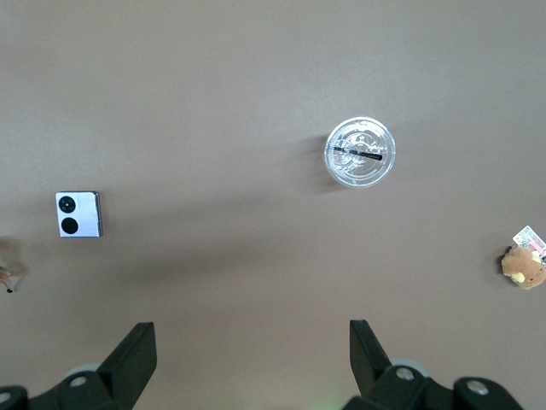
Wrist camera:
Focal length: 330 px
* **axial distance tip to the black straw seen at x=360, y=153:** 30.4 centimetres
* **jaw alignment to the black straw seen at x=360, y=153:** 13.2 centimetres right and 9.8 centimetres up
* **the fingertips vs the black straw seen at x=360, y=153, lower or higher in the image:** lower
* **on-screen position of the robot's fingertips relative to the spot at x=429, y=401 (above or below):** above
